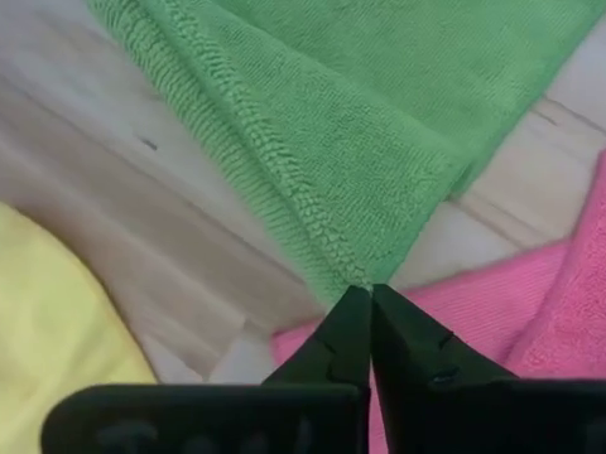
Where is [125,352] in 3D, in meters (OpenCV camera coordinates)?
(-0.102, 0.073, 0.242)

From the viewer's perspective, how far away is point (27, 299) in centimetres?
24.9

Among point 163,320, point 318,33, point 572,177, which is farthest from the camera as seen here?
point 163,320

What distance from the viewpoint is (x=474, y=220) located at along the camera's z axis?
0.21 metres

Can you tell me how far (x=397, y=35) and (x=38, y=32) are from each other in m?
0.22

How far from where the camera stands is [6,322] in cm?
25.2

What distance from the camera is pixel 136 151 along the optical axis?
246 mm

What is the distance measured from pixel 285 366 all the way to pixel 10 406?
10.59 inches

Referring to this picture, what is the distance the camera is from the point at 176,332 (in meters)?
0.24

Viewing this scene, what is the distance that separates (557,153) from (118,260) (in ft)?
0.82

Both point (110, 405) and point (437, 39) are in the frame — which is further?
point (437, 39)

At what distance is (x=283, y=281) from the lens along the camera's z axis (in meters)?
0.23

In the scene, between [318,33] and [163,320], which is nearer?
[318,33]

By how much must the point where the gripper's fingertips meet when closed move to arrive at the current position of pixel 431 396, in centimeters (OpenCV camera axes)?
(0.1, 0.5, -5.2)

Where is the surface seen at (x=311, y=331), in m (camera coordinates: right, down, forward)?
(0.005, 0.057, 0.223)

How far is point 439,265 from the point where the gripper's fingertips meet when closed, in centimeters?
11.6

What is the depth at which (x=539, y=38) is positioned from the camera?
0.20 metres

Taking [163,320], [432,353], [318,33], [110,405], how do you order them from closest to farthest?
1. [110,405]
2. [432,353]
3. [318,33]
4. [163,320]

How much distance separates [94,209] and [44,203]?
0.03 meters

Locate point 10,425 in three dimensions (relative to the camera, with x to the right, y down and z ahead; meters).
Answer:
(-0.175, 0.119, 0.253)

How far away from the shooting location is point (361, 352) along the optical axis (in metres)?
0.07

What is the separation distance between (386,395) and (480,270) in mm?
145

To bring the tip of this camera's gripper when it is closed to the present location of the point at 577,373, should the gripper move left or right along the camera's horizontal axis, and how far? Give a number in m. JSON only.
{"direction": "right", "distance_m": 0.108}

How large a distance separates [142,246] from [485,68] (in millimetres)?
213

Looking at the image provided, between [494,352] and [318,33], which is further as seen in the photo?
[318,33]

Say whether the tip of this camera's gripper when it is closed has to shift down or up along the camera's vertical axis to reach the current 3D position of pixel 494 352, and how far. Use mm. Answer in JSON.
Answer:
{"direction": "down", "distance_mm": 43}

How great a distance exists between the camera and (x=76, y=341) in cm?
24.5
